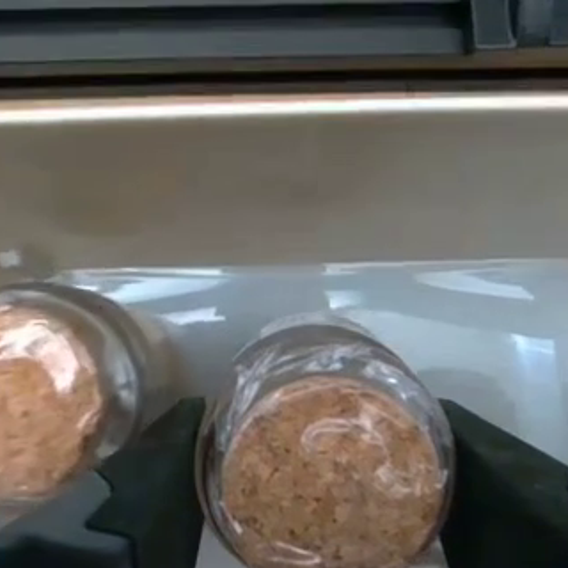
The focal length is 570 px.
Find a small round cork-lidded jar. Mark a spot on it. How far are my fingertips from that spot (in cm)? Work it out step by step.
Where the fingertips would meet: pixel (318, 417), depth ≈ 10.9 cm
Small round cork-lidded jar: pixel (325, 446), depth ≈ 8.1 cm
Forward = object depth − fingertip depth = 8.1 − 10.9 = -2.8 cm
Right of the fingertips ≈ -0.2 cm
Down from the fingertips ≈ -0.1 cm
Straight-line distance = √(forward² + right² + down²) = √((-2.8)² + (-0.2)² + (-0.1)²) = 2.8 cm
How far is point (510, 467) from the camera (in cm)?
7.4
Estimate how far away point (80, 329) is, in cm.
9.0
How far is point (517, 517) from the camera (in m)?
0.07
